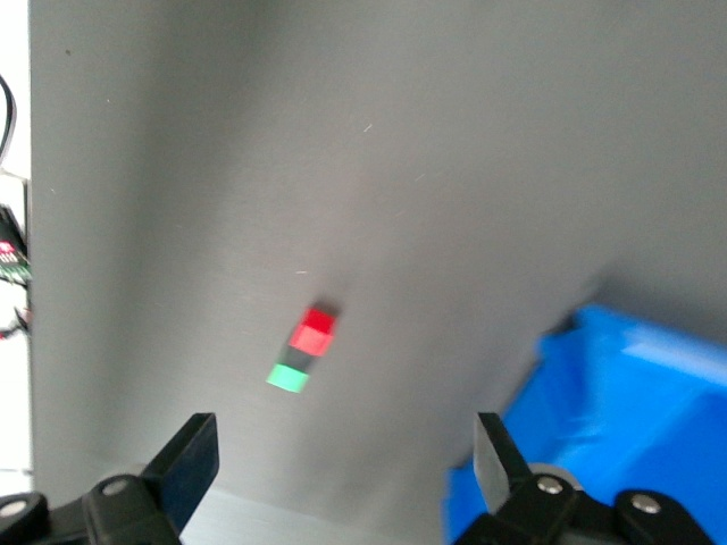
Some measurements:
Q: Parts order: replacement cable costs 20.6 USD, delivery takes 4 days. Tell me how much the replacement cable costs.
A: 20.6 USD
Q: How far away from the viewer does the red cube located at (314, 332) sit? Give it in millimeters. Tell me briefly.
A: Somewhere near 495mm.
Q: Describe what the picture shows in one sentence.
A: A black gripper is over a grey surface with a small red block and a green-faced block, and a blue plastic container is at the right.
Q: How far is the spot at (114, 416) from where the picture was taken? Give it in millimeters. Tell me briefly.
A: Close to 626mm.
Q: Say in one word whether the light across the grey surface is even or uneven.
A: Uneven
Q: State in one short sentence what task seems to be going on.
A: A gripper seems to be about to pick up or arrange small blocks.
